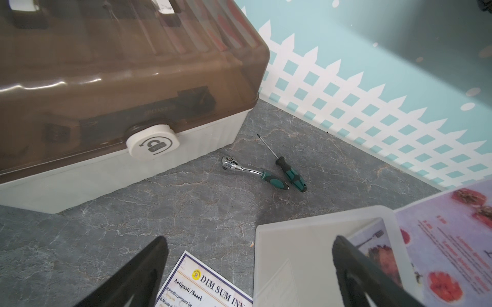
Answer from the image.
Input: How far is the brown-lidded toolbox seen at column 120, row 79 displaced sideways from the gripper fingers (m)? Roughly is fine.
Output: Left: 0.10 m
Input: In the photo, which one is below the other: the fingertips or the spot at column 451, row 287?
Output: The spot at column 451, row 287
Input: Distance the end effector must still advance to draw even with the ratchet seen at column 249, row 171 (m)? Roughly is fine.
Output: Around 0.24 m
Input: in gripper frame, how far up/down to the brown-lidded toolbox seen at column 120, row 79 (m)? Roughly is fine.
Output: Up: 0.07 m
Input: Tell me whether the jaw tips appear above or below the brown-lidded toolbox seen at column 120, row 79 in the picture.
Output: Below
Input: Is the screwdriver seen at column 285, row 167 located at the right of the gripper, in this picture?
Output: Yes
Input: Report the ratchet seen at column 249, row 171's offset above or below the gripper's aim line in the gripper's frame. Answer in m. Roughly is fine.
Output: Down: 0.11 m
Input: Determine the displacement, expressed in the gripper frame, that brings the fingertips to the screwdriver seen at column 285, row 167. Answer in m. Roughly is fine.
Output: Right: 0.08 m, down: 0.12 m and forward: 0.26 m
